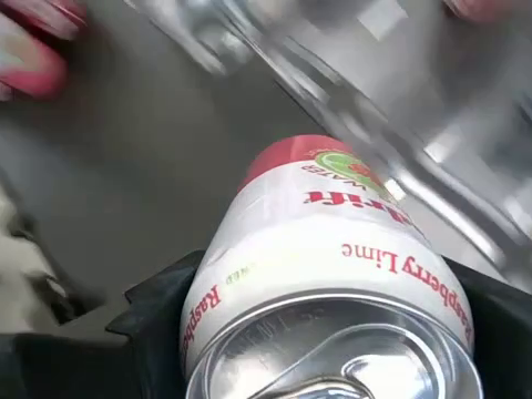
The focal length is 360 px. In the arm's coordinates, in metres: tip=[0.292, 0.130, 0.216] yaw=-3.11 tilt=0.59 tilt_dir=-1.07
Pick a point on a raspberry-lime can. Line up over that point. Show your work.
Raspberry-lime can: at (331, 276)
Going straight down, the gripper lands at: (318, 263)
Offset right in the picture ≈ 0.012 m
Offset up in the picture ≈ -0.002 m
Picture right, in the arm's axes = (cos(yaw), sin(yaw)) = (cos(-3.11), sin(-3.11)) = (-1.000, -0.032)
Picture up, in the arm's axes = (-sin(yaw), cos(yaw)) = (0.032, -1.000)
Move = offset right × picture right + offset up × picture up = 0.012 × (-1.000, -0.032) + (-0.002) × (0.032, -1.000) = (-0.012, 0.002) m
Goal = tip + move = (0.292, 0.130) + (-0.012, 0.002) = (0.280, 0.132) m
Length of the move = √((-0.012)² + 0.002²) = 0.012 m
Lined up before the move (within 0.02 m)? 0.012 < 0.02, so yes
